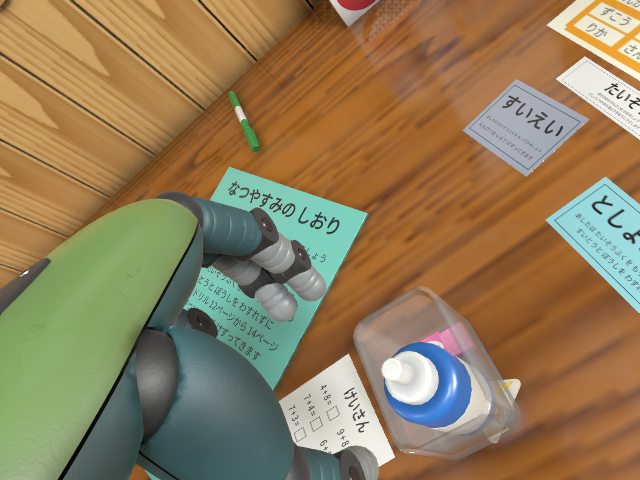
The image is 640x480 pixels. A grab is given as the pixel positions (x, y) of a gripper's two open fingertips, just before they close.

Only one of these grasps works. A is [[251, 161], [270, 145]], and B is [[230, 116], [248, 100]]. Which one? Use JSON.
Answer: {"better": "B", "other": "misses"}

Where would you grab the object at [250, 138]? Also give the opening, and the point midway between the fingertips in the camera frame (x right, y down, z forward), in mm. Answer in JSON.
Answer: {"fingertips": [[236, 128], [253, 112]], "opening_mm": 30, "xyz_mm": [-94, -149, 594]}

